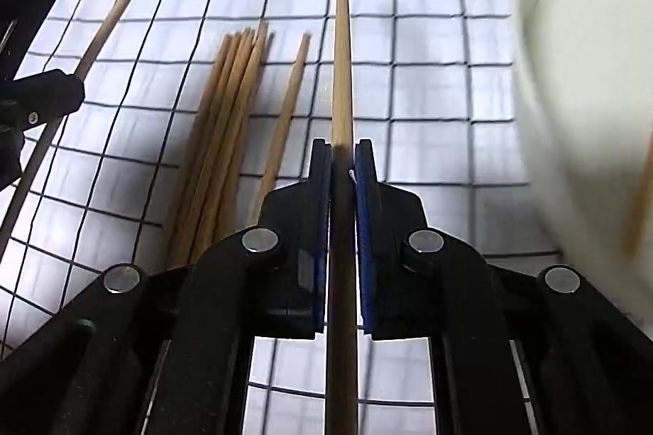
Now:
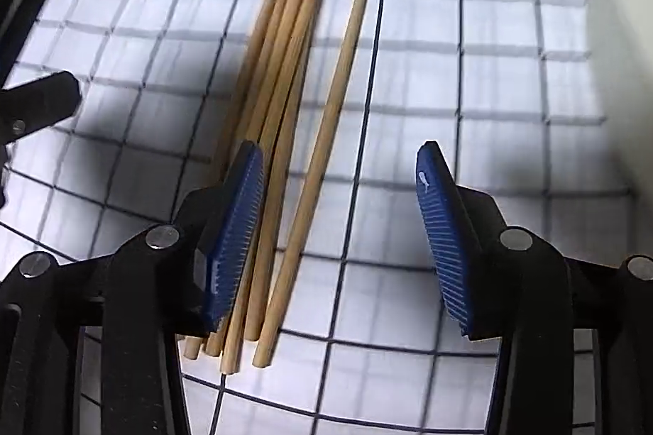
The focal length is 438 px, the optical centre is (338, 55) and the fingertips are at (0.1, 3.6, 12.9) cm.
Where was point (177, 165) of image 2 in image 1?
[133, 229]
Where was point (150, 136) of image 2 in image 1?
[109, 201]
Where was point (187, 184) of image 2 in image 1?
[143, 247]
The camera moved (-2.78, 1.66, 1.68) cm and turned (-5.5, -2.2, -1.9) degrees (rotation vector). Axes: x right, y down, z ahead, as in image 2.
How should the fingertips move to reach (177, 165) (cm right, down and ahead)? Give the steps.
Same point in image 1: (133, 229)
Lens distortion: too large to triangulate
Estimated depth: about 22.3 cm
Right of the camera: about -8.8 cm
Down from the camera: about 6.0 cm
From the fingertips = (right, down, depth) - fingertips = (-8.8, 6.0, 22.3) - (0.1, 3.6, 12.9) = (-8.9, 2.4, 9.4) cm
Would the fingertips close on that exact spot? no
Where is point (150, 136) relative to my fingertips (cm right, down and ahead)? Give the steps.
Same point in image 1: (109, 201)
Lens distortion: too large to triangulate
Estimated depth: about 23.5 cm
Right of the camera: about -11.0 cm
Down from the camera: about 4.7 cm
From the fingertips = (right, down, depth) - fingertips = (-11.0, 4.7, 23.5) - (0.1, 3.6, 12.9) = (-11.1, 1.1, 10.6) cm
Would the fingertips close on that exact spot? no
